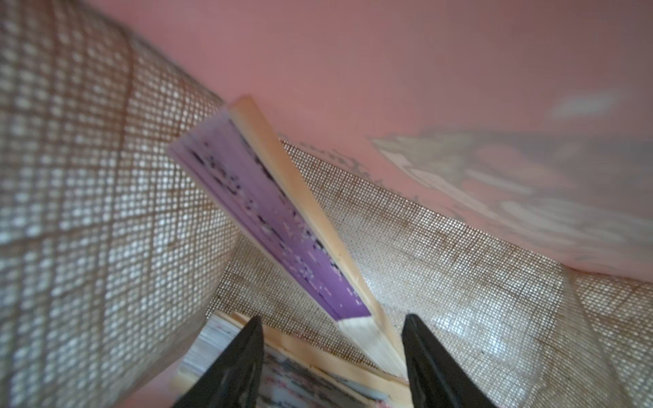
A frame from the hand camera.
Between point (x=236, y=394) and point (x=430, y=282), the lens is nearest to point (x=236, y=394).
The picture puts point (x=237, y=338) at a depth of 0.081 m.
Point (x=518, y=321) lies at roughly 0.174 m from the camera.
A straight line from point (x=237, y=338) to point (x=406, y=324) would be 0.066 m long.
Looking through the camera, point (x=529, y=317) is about 0.173 m away.
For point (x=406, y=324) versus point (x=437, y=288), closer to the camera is point (x=406, y=324).
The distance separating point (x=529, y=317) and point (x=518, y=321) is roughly 0.009 m.
